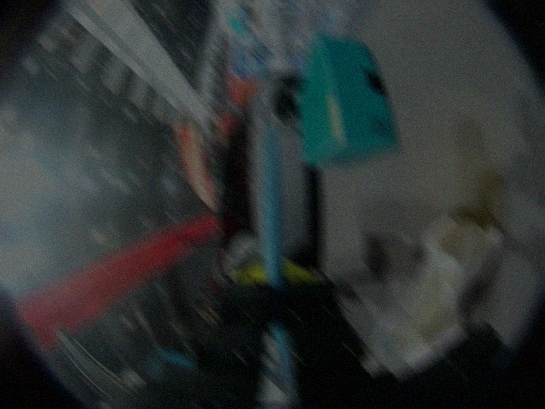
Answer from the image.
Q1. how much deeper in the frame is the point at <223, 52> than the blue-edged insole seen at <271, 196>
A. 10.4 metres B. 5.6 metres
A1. B

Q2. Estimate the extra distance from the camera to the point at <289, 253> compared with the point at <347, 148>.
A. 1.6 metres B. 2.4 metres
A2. B

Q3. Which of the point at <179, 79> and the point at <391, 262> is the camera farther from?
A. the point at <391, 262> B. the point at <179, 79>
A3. B

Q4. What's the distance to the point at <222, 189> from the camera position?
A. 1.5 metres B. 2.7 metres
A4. B

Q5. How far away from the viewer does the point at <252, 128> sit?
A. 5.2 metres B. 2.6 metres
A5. B

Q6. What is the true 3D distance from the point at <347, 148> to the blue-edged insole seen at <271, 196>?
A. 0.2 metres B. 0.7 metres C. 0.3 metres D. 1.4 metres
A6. C

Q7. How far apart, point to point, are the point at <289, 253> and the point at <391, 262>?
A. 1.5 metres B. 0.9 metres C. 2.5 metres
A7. C

